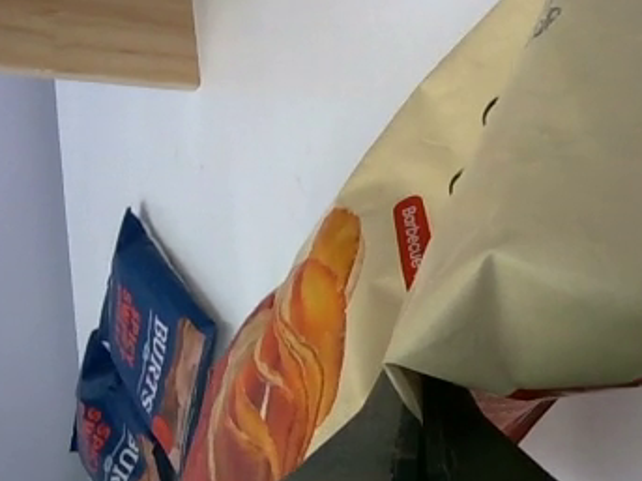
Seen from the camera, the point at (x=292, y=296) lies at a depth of 20.3 cm.
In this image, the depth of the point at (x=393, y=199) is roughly 19.6 cm.
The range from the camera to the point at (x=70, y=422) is 86.1 cm.
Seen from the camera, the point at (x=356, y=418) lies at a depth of 10.4 cm.
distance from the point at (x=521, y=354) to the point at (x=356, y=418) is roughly 2.5 cm
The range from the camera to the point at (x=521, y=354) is 10.1 cm.
